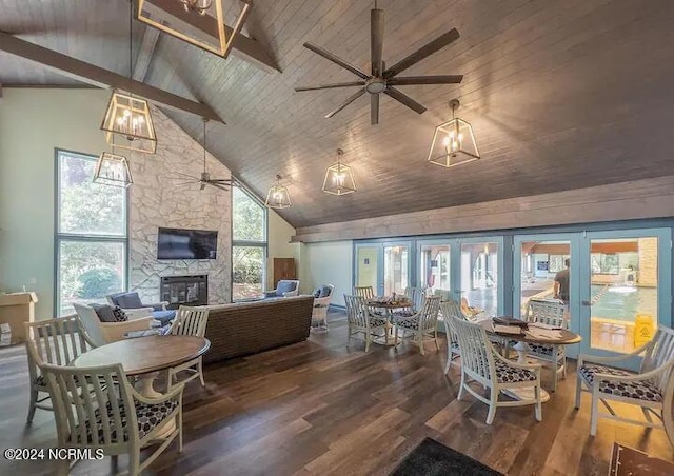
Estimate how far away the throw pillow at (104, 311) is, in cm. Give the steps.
Edge pixels: (89, 304), (116, 321)
Real span: about 42.9 cm
Span in pixels = sqrt((116 - 89)^2 + (321 - 304)^2) = 32 px
Focal length: about 300 px
Depth = focal length * real span / span in pixels = 300 * 42.9 / 32 = 402.2 cm
